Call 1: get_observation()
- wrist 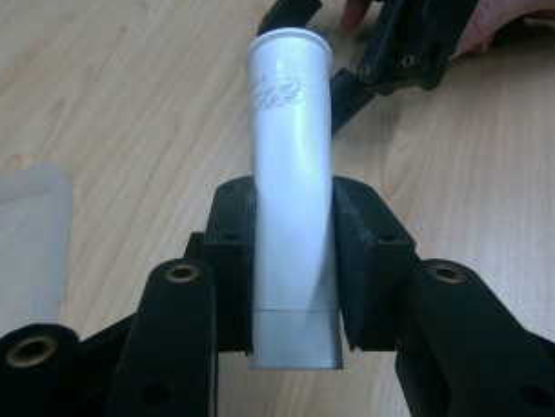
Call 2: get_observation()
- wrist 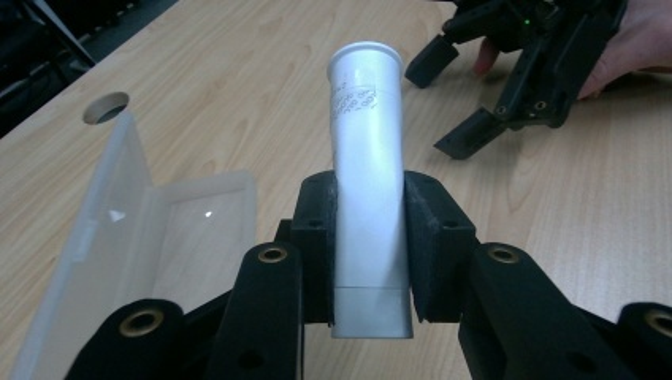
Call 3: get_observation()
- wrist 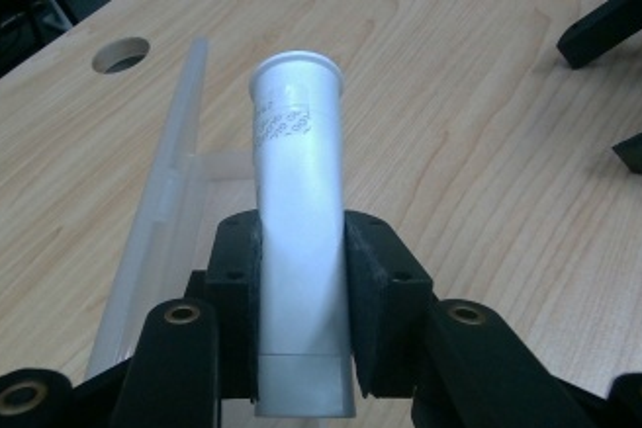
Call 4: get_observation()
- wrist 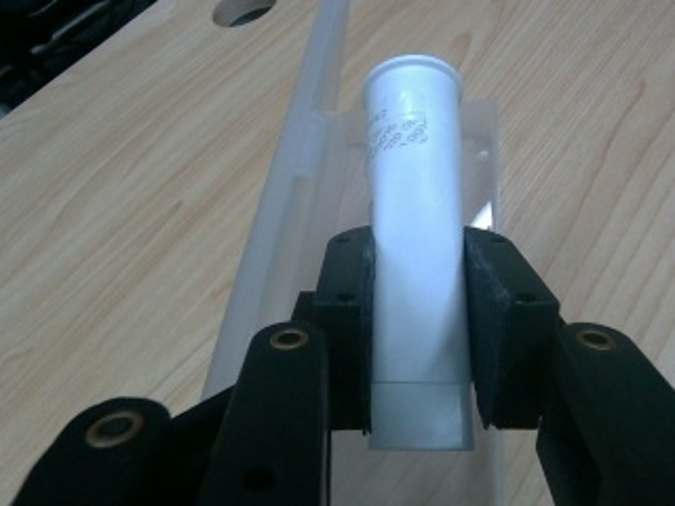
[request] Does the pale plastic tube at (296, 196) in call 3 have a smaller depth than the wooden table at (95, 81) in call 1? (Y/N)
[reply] Y
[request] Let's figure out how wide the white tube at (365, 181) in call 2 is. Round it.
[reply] 0.02 m
